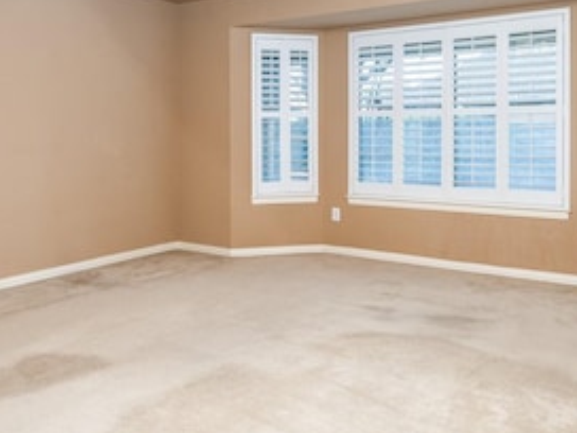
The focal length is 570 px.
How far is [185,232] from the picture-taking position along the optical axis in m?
5.81

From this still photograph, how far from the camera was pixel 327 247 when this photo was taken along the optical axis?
5656mm

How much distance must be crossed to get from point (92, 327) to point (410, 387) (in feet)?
6.37

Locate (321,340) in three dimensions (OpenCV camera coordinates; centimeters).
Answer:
(19, 67, 333)

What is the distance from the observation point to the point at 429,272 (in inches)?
190

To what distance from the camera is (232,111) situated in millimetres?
5325

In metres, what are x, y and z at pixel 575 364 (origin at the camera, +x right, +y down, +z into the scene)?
(1.46, 0.73, 2.99)

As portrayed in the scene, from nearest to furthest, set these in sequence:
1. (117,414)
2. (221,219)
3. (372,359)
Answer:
(117,414), (372,359), (221,219)

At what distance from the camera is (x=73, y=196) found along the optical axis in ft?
16.0

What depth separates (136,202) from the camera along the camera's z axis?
5426 mm

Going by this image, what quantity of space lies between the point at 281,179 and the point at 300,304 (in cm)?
185

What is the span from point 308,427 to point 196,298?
76.5 inches

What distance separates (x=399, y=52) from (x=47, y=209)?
3.30m

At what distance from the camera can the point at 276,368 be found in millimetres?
2960

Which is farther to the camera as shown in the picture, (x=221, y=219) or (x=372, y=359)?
(x=221, y=219)

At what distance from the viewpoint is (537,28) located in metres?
4.29

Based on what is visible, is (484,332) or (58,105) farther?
(58,105)

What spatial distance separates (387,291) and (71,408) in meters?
2.39

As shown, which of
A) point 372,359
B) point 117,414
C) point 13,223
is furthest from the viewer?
point 13,223

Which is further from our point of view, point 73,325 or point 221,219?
point 221,219

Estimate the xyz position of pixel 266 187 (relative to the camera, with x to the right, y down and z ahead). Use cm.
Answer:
(-21, -30, 553)

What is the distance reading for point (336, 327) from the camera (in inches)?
139

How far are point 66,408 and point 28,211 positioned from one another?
95.7 inches
